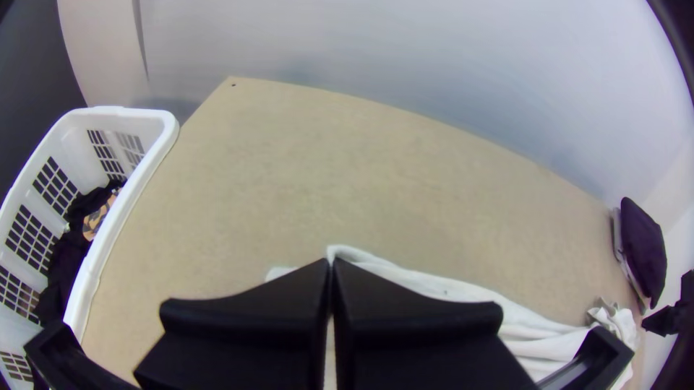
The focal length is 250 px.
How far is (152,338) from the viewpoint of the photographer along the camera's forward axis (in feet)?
0.46

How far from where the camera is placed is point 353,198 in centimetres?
24.7

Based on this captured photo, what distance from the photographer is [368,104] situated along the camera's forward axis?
34.8 centimetres

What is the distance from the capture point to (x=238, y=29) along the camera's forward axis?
400 millimetres

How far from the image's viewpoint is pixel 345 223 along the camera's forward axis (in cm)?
22.9

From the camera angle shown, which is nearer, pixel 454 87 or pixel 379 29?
pixel 379 29

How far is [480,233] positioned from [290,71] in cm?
45.3

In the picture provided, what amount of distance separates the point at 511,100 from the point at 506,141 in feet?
0.36

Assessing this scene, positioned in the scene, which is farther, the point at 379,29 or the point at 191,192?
the point at 379,29

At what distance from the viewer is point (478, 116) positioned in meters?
0.44

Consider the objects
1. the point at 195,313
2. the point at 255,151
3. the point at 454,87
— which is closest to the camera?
the point at 195,313

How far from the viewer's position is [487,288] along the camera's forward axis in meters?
0.20

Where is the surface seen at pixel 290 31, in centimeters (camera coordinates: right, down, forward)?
(-7.5, -32.3, 39.5)

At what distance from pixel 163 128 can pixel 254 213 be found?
0.619 ft

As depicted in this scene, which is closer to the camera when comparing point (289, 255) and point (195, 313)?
point (195, 313)

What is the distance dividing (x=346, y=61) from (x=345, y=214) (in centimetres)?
34.2

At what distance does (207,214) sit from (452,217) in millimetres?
251

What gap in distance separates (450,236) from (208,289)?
23.3 centimetres

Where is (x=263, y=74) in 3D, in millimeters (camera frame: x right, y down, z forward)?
(-143, -272, 481)

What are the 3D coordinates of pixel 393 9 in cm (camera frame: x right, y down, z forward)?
(11.1, -32.7, 32.7)

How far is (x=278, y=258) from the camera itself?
0.20 meters

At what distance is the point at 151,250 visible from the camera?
183 millimetres

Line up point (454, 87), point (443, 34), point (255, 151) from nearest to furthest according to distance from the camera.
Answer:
point (255, 151) → point (443, 34) → point (454, 87)
